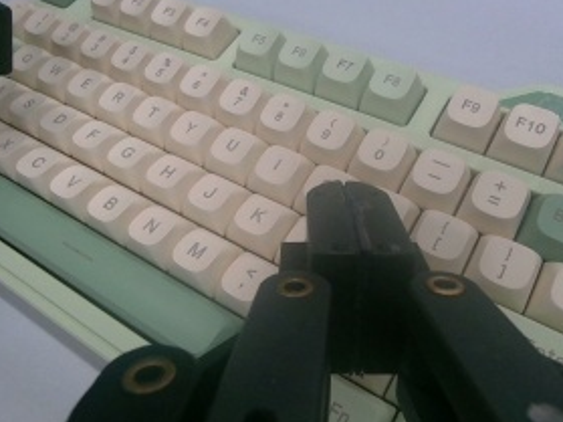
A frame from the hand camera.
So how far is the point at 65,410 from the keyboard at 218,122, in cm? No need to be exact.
~11 cm

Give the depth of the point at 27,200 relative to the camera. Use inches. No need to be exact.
~6 in

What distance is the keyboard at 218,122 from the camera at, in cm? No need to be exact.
~16 cm

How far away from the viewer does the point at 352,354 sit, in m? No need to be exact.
~0.08 m

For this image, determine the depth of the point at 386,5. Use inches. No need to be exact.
~9 in

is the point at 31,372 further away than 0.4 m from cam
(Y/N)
N

